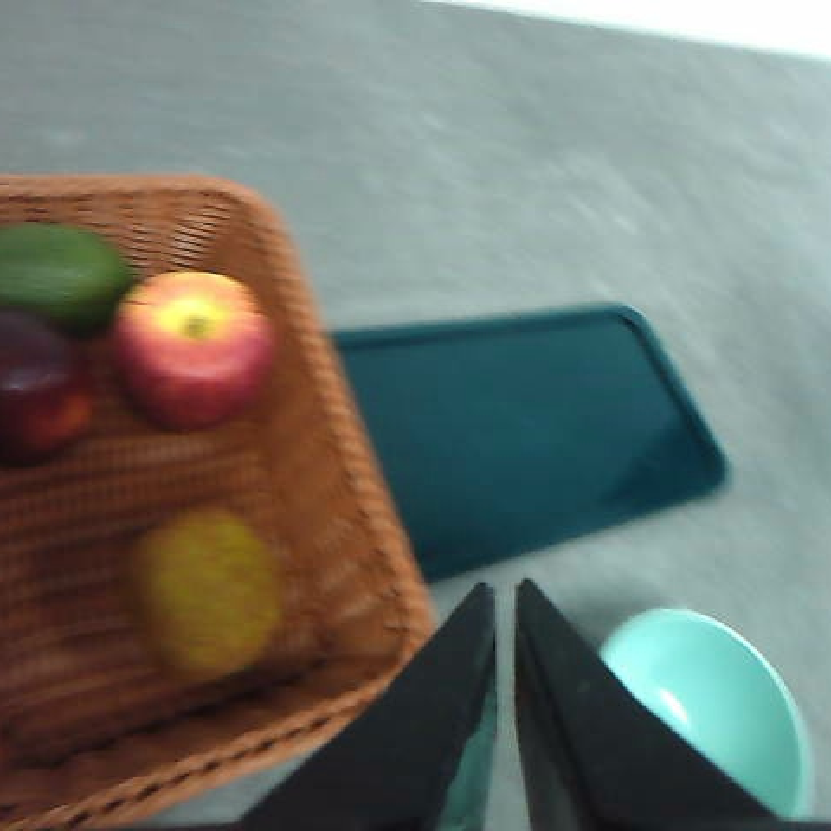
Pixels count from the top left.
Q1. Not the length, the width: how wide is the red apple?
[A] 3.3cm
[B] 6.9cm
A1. B

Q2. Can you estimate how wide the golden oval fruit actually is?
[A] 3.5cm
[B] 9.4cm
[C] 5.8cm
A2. C

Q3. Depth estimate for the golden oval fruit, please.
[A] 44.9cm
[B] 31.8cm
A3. B

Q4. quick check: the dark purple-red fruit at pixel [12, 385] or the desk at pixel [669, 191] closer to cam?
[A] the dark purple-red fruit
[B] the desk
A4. A

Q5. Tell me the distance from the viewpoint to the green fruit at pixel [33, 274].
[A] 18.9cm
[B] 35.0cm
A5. B

